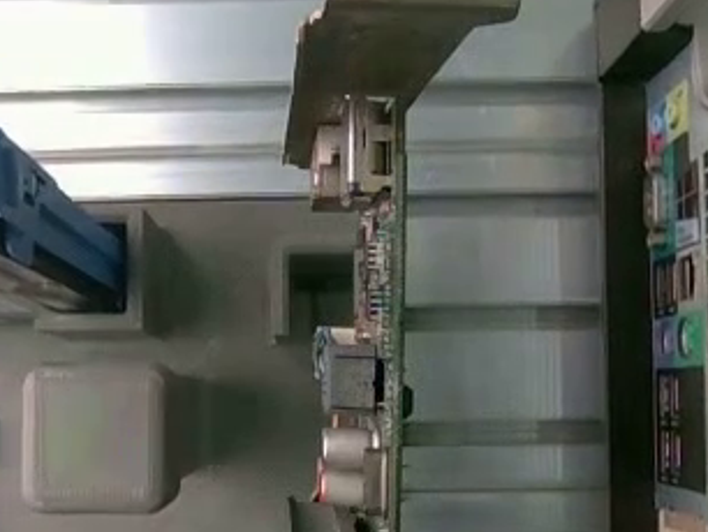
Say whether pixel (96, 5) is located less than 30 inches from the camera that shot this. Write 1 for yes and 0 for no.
1
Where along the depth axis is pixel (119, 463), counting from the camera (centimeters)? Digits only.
16.7
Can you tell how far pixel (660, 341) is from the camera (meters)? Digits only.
0.298
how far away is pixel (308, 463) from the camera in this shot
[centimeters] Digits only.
30.8
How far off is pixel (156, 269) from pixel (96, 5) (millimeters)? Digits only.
108
